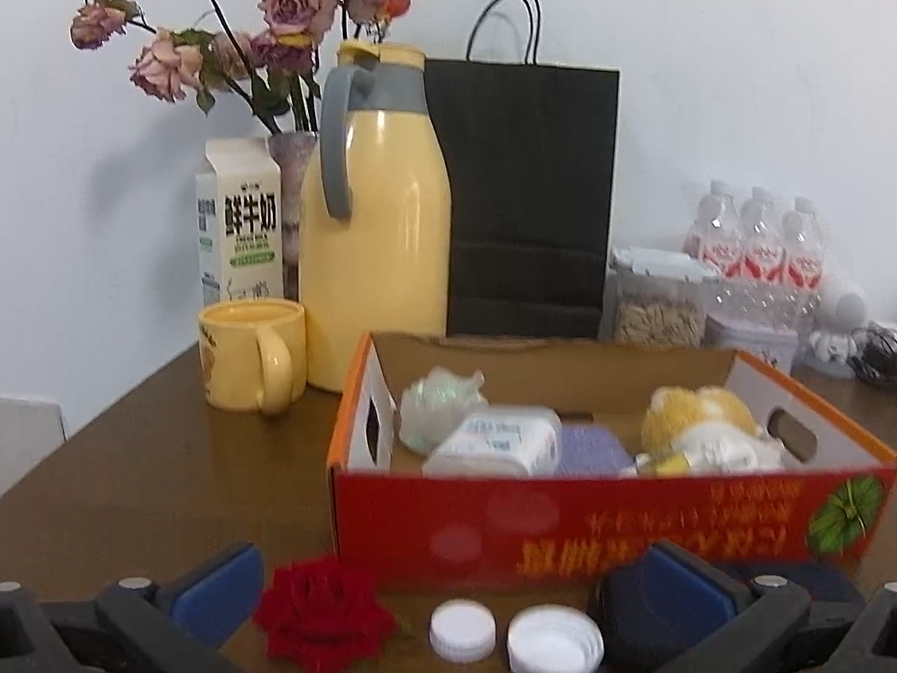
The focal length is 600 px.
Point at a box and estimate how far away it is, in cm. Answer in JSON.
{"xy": [419, 530], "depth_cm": 26.7}
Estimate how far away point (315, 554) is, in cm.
31.2
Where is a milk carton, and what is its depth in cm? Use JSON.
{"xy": [239, 178], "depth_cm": 53.6}
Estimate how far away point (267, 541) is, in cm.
32.0
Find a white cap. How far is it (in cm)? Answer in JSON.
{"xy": [464, 631], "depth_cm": 24.9}
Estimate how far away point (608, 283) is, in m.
0.66
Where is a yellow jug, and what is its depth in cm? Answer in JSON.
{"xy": [376, 185], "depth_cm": 46.4}
